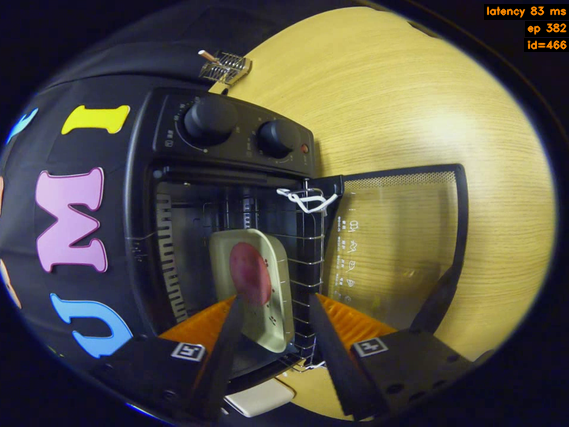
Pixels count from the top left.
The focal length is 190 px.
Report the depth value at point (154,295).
0.085 m
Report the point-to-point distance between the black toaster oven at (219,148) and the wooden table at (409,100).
0.196 m
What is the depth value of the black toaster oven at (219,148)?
0.115 m
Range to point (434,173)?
0.135 m
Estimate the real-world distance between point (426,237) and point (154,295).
0.217 m
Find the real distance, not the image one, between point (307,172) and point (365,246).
0.105 m
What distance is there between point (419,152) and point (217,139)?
0.174 m
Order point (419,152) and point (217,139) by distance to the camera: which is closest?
point (217,139)
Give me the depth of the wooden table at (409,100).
0.136 m
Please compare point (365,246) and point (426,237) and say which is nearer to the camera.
point (426,237)
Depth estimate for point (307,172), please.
0.178 m
